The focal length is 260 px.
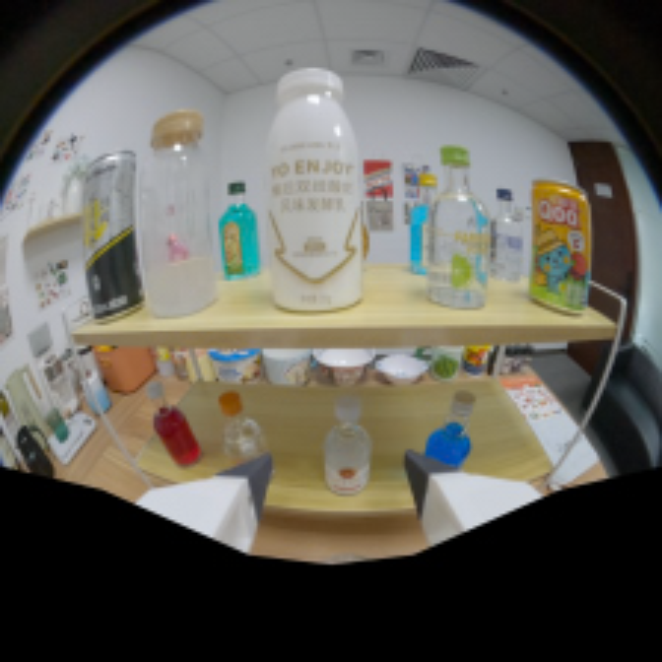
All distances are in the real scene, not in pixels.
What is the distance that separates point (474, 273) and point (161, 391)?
0.852 feet

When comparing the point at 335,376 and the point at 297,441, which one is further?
the point at 335,376

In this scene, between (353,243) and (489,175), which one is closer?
(353,243)

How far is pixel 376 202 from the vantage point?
5.597ft

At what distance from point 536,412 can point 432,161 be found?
187.3cm

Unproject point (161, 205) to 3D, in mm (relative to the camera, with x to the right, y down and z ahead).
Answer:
(-101, -76, 114)

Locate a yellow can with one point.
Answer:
(560, 246)

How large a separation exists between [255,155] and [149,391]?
6.766ft

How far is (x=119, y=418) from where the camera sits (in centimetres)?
47.3

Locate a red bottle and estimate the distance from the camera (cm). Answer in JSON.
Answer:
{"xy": [178, 432], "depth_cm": 20.4}

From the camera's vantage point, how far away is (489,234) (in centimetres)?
11.7

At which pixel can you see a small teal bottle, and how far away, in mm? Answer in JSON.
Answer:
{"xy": [237, 231], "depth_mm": 222}

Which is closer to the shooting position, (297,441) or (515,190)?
(297,441)

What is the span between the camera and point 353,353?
2.129ft

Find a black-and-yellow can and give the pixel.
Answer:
(110, 237)

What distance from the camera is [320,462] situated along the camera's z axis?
237 millimetres

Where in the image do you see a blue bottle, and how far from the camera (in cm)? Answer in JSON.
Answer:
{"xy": [447, 441], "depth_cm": 17.6}

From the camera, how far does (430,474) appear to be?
93 millimetres

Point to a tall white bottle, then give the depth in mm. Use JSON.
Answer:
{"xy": [317, 193], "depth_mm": 108}

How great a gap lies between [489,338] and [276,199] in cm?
12.6

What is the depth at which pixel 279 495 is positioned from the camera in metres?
0.199

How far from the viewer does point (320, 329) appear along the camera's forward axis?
11.7 cm

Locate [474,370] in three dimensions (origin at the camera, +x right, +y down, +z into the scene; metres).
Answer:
(0.382, 0.102, 0.610)
